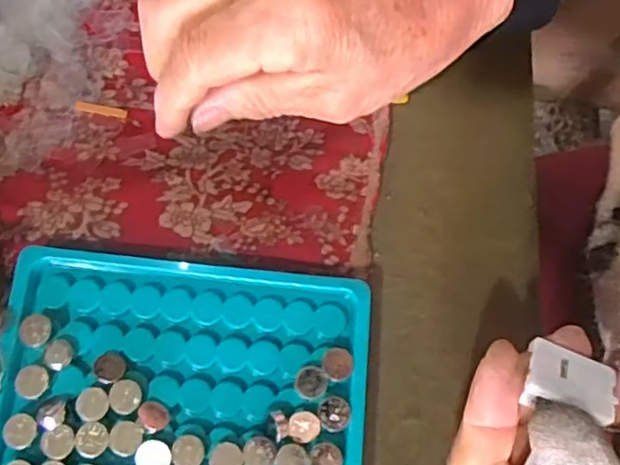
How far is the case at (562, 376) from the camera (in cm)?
19.8
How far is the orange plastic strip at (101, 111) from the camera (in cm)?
27.4
